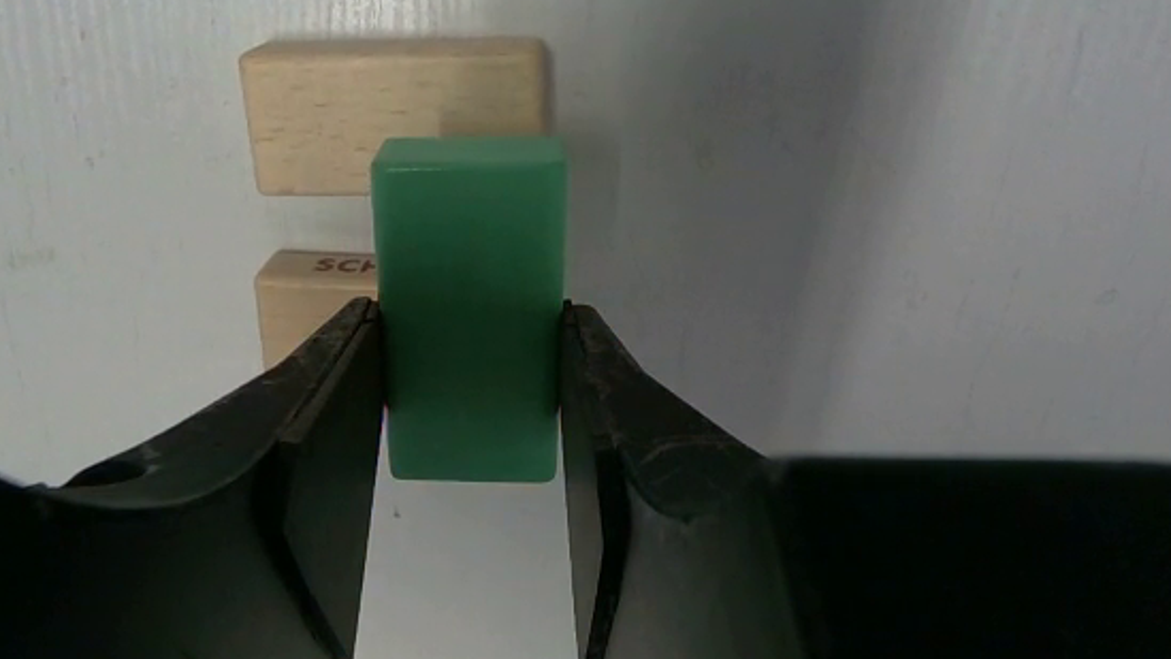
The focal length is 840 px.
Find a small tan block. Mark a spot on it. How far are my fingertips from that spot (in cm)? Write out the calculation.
Where the fingertips would meet: at (474, 324), depth ≈ 14.9 cm
Small tan block: at (323, 99), depth ≈ 16.6 cm
Forward = object depth - fingertip depth = 16.6 - 14.9 = 1.7 cm
Right of the fingertips ≈ -3.1 cm
Down from the fingertips ≈ -4.3 cm
Total distance = √(forward² + right² + down²) = √(1.7² + (-3.1)² + (-4.3)²) = 5.6 cm
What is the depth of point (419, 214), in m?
0.136
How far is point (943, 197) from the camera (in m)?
0.178
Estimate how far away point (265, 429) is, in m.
0.088
